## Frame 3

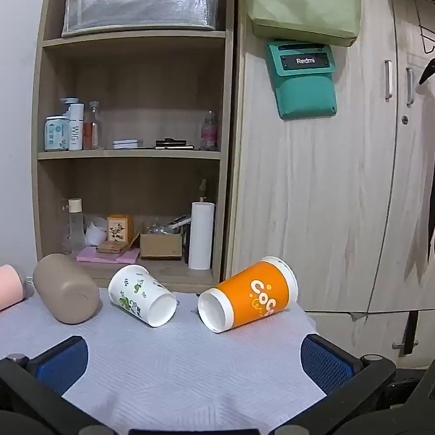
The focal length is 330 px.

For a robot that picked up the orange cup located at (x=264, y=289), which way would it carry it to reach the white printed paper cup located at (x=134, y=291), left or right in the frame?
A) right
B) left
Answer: B
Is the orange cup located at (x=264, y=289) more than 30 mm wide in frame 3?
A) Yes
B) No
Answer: A
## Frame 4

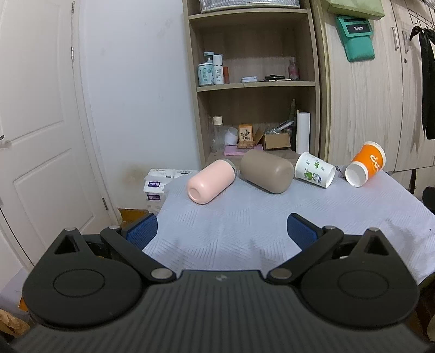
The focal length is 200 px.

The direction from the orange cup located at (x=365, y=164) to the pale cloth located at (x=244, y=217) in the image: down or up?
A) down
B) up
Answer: A
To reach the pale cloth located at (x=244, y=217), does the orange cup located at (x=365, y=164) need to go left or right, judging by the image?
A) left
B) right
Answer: A
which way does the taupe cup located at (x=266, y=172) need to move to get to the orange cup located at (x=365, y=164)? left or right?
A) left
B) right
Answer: B
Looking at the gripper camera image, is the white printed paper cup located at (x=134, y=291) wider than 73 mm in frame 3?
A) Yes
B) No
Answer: B
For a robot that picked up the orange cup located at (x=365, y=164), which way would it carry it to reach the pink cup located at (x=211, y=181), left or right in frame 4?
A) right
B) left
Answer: B
